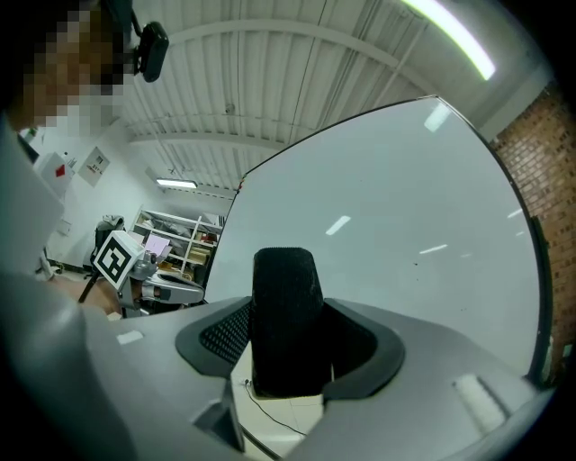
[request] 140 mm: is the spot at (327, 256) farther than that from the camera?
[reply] Yes
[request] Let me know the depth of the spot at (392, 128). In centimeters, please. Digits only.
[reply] 33.5
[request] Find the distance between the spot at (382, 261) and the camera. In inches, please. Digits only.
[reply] 9.4
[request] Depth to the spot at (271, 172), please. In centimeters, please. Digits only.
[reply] 70.8
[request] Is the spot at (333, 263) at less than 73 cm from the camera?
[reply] Yes
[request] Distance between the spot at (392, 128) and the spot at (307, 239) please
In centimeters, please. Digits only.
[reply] 48.5
